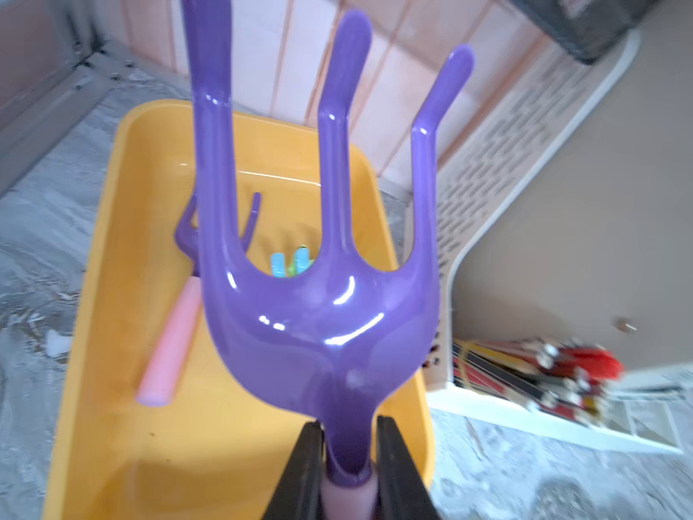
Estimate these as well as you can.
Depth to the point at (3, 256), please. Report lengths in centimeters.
The camera is 24.0 cm from the point at (3, 256).
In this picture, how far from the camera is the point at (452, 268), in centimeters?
Roughly 29.2 cm.
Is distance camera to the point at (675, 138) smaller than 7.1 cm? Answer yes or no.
No.
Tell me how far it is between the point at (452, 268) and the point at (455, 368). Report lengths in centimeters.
I'd say 9.2 cm.
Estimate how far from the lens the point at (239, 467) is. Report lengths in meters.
The point at (239, 467) sits about 0.236 m away.
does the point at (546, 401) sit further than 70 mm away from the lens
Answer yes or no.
Yes.
